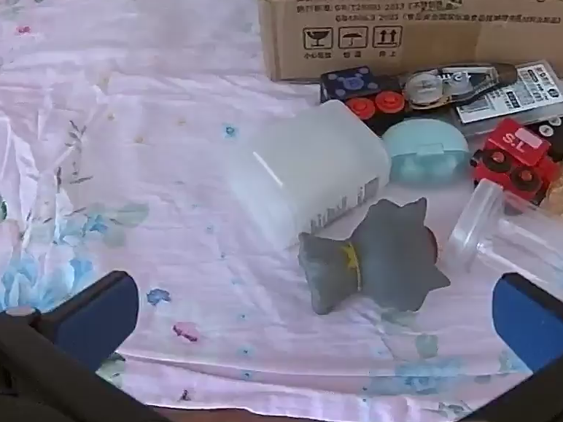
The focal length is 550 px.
Input: With the gripper camera view in mind, would the white plastic container at (x=312, y=167) be wider than 1 inch? (yes/no)
Output: Yes
Input: Judging by the image, which way, down or up, should the grey spiky toy go to reach the white plastic container at (x=312, y=167)?
Output: up
Input: To be horizontally centred in the wrist-camera photo, does the grey spiky toy need to move right or left?
Output: left
